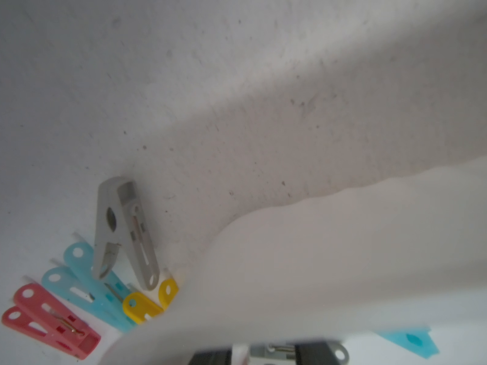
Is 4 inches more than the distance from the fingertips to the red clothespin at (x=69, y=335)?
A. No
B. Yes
A.
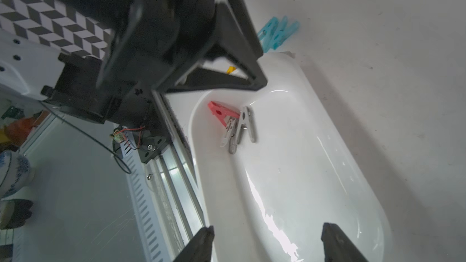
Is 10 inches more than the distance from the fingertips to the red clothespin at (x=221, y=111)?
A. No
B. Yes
B.
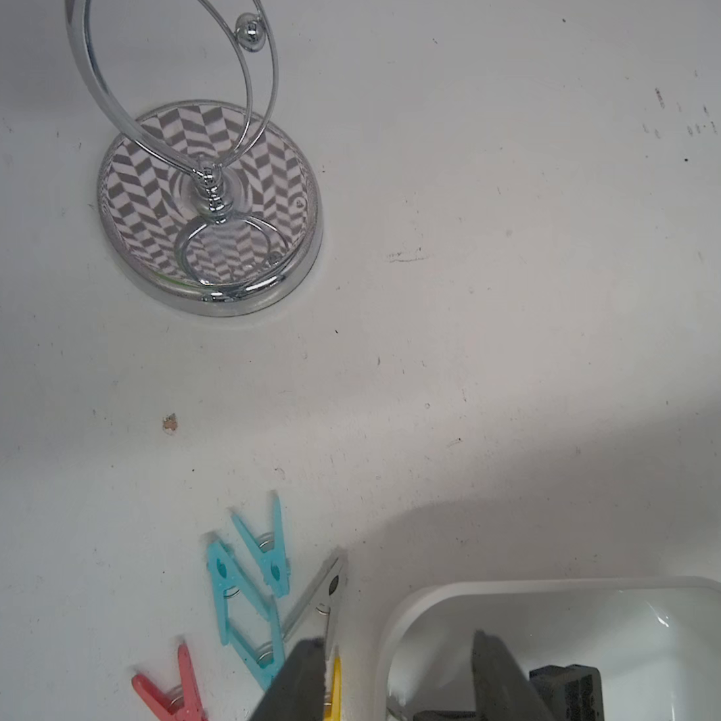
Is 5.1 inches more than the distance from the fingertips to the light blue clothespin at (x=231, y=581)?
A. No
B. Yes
A.
